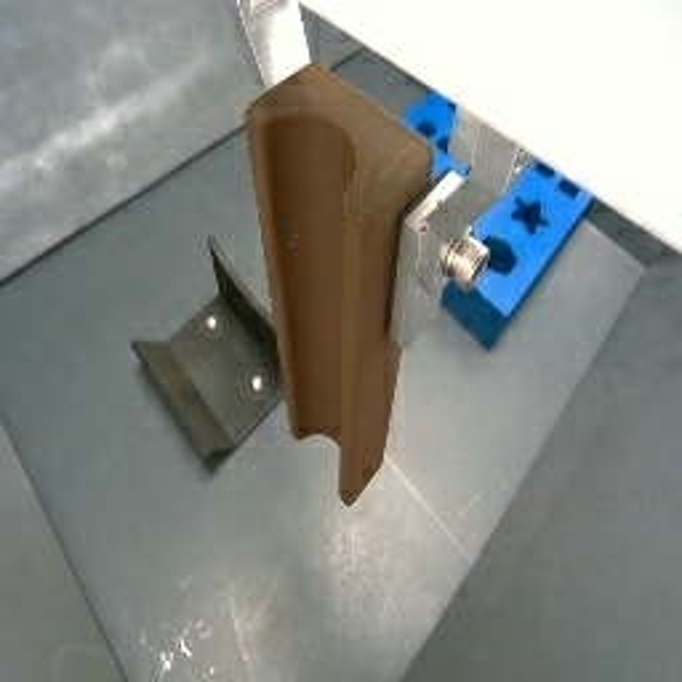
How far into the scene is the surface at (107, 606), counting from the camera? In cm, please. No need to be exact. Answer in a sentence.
The estimated depth of the surface at (107, 606) from the camera is 34 cm.

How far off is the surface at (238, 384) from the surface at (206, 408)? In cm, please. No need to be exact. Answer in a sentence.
The segment joining the surface at (206, 408) and the surface at (238, 384) has a length of 4 cm.

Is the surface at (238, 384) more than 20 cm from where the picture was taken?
Yes

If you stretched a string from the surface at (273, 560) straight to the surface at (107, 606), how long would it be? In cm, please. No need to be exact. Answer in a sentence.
In the real scene, the surface at (273, 560) and the surface at (107, 606) are separated by 14 cm, point to point.

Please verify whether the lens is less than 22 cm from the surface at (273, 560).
No

